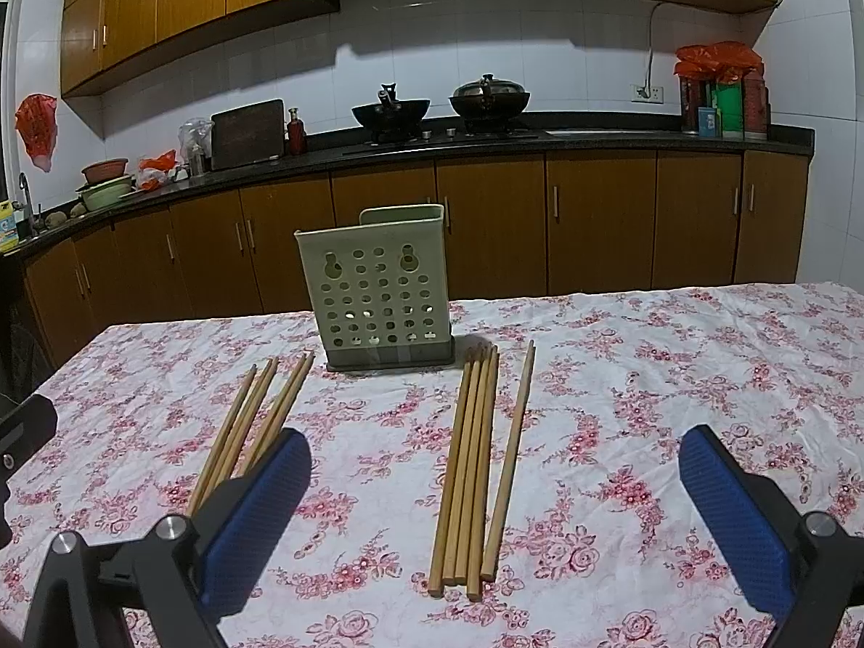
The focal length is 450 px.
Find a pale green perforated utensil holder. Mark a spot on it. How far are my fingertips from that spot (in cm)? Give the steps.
Where the fingertips would meet: pixel (500, 432), depth ≈ 12.9 cm
Pale green perforated utensil holder: pixel (381, 292), depth ≈ 39.8 cm
Forward = object depth − fingertip depth = 39.8 − 12.9 = 26.9 cm
Right of the fingertips ≈ -10.6 cm
Down from the fingertips ≈ -5.2 cm
Distance = √(forward² + right² + down²) = √(26.9² + (-10.6)² + (-5.2)²) = 29.4 cm
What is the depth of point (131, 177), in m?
1.770
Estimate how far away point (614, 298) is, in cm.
56.5
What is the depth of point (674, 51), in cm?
183.6
